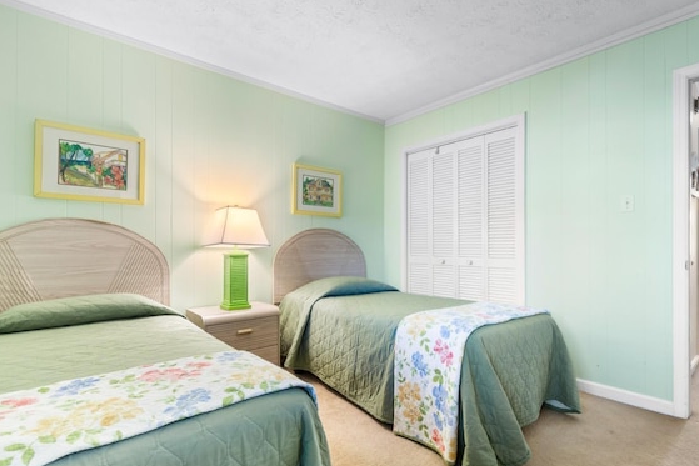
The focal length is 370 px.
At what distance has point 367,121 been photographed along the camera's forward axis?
4.00 meters

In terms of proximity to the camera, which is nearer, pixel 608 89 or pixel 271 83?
pixel 608 89

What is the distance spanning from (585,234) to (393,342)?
64.1 inches

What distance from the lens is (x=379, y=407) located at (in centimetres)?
209

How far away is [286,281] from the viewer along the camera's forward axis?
10.6ft

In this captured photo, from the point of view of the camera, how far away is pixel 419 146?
3.78 meters

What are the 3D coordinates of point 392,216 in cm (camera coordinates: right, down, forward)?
(46, -17, 406)

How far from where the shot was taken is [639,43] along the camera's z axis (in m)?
2.38

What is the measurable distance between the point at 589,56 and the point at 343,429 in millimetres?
2950

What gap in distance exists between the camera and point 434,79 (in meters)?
3.13

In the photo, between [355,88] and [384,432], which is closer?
[384,432]

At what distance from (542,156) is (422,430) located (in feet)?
7.13

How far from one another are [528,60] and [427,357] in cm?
235

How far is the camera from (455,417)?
1686mm

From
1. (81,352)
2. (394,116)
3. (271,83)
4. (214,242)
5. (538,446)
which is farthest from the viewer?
(394,116)

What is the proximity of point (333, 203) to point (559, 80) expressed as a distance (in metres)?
2.09

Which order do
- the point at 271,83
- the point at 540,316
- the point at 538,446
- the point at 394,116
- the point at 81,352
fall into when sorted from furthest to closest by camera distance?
the point at 394,116
the point at 271,83
the point at 540,316
the point at 538,446
the point at 81,352

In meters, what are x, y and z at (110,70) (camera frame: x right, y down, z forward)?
(-1.55, -1.06, 2.48)

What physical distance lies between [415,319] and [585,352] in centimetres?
144

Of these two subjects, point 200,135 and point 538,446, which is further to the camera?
point 200,135

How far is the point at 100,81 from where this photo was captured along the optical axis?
8.03 feet

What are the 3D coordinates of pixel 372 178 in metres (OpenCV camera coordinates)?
(0.24, -0.59, 4.02)

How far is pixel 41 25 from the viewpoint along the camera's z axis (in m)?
2.27
